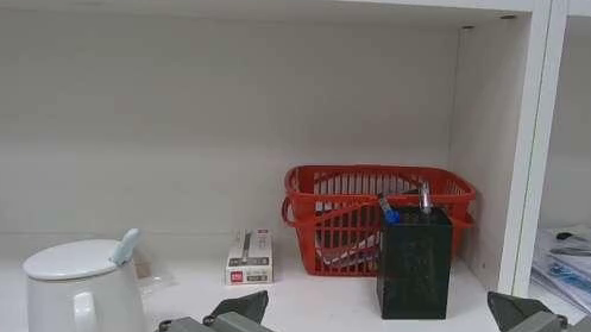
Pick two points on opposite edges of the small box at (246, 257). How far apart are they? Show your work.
True size: about 5.6 cm
Edge pixels: (227, 257), (271, 257)
Size in pixels = 271 - 227 = 44 px
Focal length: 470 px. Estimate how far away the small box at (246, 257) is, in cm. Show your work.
Distance from the camera = focal length * true size / size in pixels = 470 * 5.6 / 44 = 59.8 cm
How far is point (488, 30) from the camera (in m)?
0.588
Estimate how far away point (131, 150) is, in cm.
69.5
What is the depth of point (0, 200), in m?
0.695
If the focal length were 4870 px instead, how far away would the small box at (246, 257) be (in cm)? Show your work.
Distance from the camera = focal length * true size / size in pixels = 4870 * 5.6 / 44 = 619.8 cm
